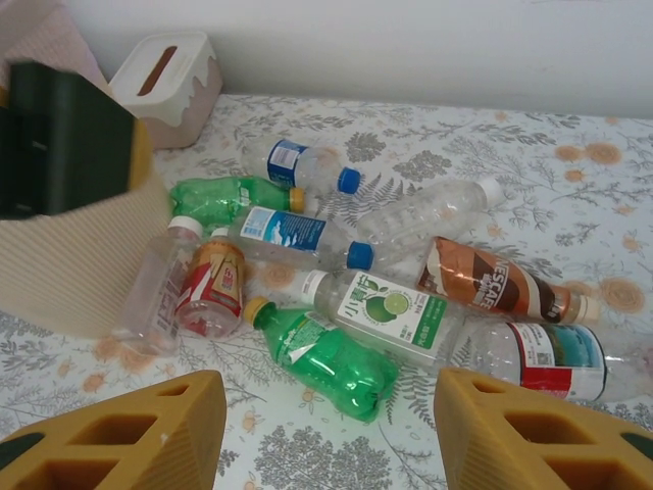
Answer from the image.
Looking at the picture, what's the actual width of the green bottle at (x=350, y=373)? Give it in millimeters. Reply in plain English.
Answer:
The green bottle at (x=350, y=373) has a width of 58 millimeters.
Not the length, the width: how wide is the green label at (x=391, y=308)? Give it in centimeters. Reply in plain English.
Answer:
The physical width of the green label at (x=391, y=308) comes out to 4.9 centimeters.
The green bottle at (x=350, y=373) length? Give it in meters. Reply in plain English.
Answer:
Measured end to end, the green bottle at (x=350, y=373) is approximately 0.159 meters.
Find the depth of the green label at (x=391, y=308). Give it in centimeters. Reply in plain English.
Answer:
The camera is separated from the green label at (x=391, y=308) by 38.3 centimeters.
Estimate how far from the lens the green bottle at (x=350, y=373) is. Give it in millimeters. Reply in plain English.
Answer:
From the lens, the green bottle at (x=350, y=373) is about 342 millimeters away.
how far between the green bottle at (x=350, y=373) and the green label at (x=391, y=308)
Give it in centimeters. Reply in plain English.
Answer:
Going straight from the green bottle at (x=350, y=373) to the green label at (x=391, y=308) covers 7.6 centimeters.
